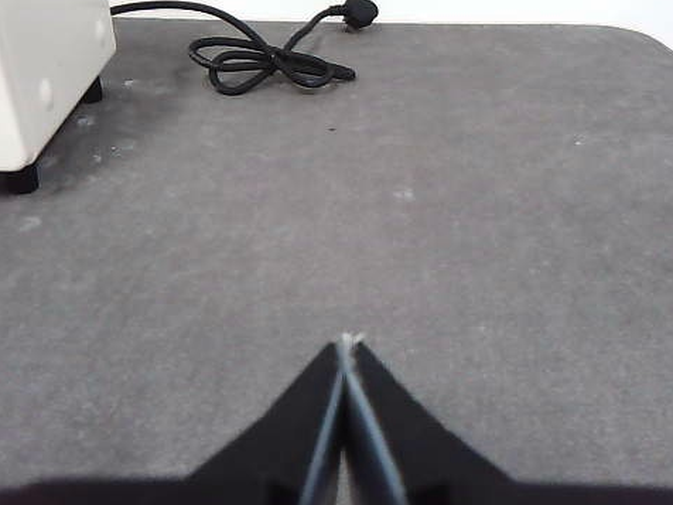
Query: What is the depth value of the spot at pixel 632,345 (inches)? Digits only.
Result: 12.0
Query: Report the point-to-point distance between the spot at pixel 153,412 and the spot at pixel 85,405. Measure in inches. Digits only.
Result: 1.1
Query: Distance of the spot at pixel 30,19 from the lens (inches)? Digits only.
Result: 14.4
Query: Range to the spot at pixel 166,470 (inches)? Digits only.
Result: 9.5
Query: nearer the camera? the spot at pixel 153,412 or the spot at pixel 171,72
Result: spot at pixel 153,412
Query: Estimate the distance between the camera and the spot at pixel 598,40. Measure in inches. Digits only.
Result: 27.5
